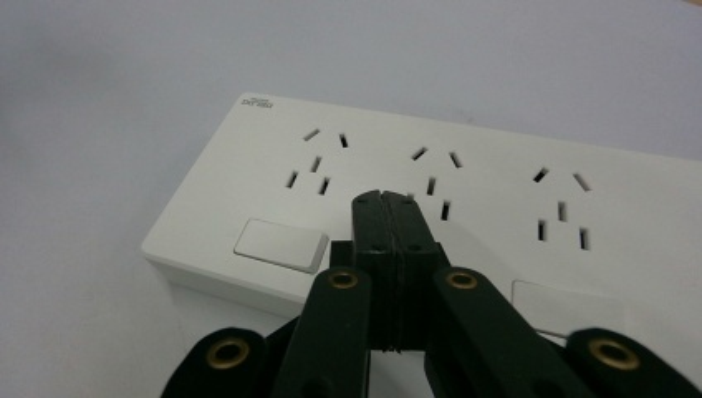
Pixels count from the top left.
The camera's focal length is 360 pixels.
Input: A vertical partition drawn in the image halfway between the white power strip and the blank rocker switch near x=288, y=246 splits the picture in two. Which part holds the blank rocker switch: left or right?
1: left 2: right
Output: 1
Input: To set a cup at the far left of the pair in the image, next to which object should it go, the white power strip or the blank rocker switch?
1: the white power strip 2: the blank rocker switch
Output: 2
